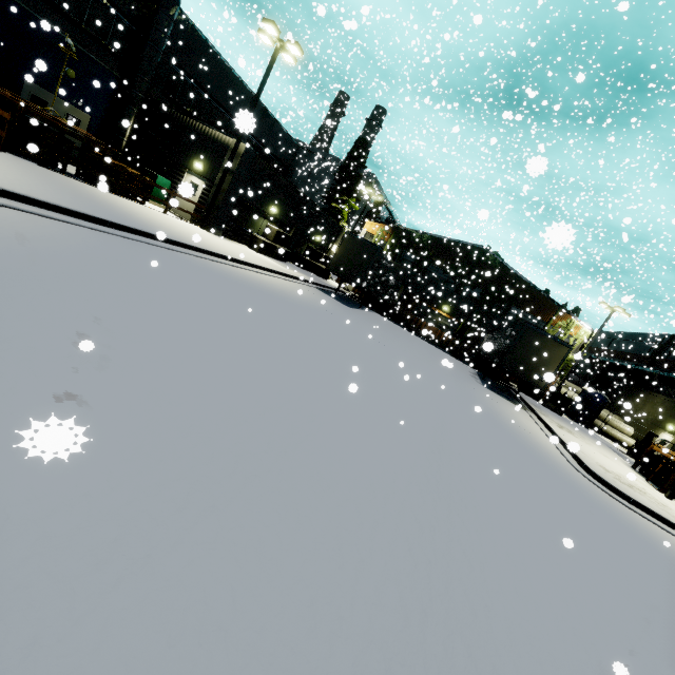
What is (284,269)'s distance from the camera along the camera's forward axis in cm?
2056

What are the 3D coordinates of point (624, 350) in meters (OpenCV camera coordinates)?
(33.00, 1.51, 38.75)

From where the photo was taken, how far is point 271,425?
14.4ft

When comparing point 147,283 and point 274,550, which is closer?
point 274,550

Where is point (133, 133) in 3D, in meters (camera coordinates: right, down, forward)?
(-11.67, -11.67, 19.30)

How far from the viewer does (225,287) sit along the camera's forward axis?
1007 cm

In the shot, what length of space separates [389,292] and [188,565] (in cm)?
2904

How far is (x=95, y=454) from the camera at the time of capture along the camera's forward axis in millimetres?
2709

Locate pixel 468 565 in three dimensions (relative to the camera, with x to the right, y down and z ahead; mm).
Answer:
(1475, 2565, 3791)

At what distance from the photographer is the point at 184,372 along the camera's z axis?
4.49 meters

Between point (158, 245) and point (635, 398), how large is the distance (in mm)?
40945

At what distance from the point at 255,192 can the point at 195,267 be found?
38.4ft

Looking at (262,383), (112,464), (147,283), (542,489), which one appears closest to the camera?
(112,464)

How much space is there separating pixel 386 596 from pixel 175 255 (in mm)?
10615

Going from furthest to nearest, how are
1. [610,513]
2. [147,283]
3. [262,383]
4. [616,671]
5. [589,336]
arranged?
1. [589,336]
2. [610,513]
3. [147,283]
4. [262,383]
5. [616,671]

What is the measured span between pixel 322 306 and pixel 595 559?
12965 mm

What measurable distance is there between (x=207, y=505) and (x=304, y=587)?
3.28 feet

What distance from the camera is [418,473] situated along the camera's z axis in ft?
17.2

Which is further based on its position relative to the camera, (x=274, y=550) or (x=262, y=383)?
(x=262, y=383)

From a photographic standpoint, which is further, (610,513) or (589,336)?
(589,336)

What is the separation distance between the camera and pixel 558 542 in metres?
5.51

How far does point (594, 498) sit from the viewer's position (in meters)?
9.16

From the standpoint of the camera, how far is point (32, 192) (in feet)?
26.0
